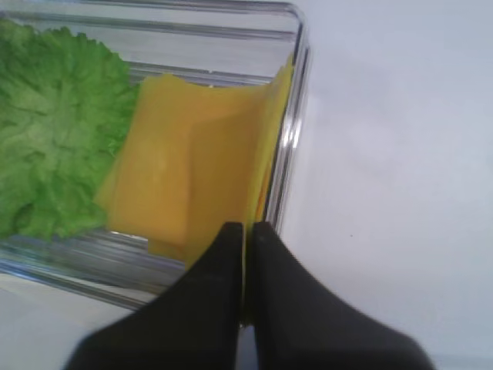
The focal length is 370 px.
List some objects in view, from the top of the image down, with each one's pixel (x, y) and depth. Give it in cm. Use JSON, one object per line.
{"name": "clear plastic tray", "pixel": [219, 43], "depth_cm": 22.9}
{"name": "green lettuce", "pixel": [68, 101], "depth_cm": 21.4}

